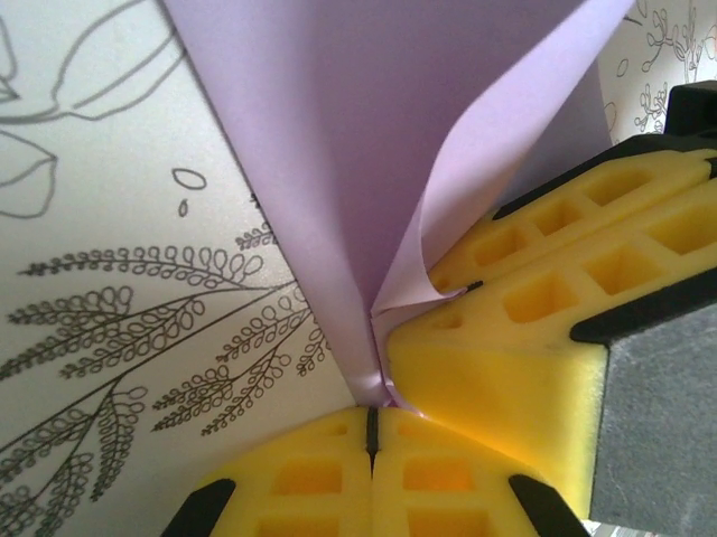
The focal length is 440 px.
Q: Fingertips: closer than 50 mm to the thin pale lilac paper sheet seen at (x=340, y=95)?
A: nope
